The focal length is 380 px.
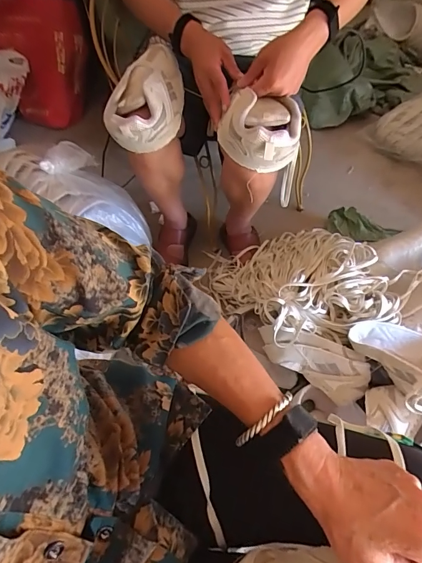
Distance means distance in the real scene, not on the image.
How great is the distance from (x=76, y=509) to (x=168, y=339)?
0.135m

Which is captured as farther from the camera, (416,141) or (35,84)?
(35,84)

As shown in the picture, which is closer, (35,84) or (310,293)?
(310,293)

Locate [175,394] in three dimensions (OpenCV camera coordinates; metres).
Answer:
(-0.041, 0.131, 0.440)

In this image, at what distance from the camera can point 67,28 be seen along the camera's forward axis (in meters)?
1.519

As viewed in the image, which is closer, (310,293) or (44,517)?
(44,517)

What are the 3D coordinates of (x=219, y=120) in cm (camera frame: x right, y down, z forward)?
(1.7, -32.7, 76.4)

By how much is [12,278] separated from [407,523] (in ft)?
0.990

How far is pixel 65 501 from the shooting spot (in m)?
0.260

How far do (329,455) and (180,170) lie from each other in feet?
2.536

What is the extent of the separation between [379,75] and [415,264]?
168.7cm

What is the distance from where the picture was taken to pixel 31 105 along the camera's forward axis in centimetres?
168.2

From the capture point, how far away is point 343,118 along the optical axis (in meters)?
1.730

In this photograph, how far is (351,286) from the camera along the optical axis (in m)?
0.772

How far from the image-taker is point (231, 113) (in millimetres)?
731

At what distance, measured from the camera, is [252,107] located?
0.707 metres

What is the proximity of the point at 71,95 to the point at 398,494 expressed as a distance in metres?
1.844

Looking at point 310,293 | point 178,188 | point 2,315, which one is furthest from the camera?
point 178,188

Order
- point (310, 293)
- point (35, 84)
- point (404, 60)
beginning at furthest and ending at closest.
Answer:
point (404, 60), point (35, 84), point (310, 293)

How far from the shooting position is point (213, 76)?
0.739m

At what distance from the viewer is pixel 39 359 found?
240 mm

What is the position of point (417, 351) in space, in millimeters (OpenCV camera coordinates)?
(420, 142, 768)

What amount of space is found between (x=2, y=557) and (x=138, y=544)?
0.124 metres
